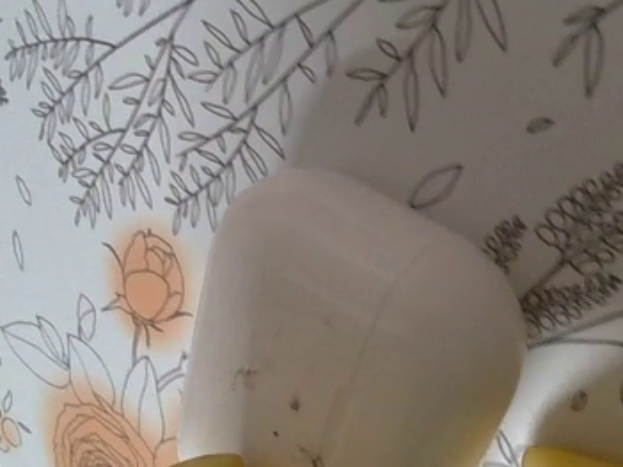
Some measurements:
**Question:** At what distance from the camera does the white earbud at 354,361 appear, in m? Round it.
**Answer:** ~0.08 m

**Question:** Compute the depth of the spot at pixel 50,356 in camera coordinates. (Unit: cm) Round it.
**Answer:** ~16 cm

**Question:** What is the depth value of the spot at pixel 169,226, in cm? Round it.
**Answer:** ~12 cm

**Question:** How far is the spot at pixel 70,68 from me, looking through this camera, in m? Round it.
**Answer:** ~0.13 m

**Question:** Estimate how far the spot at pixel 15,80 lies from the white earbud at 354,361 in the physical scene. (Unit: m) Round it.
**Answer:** ~0.10 m

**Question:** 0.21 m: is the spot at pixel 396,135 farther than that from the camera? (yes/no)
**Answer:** No

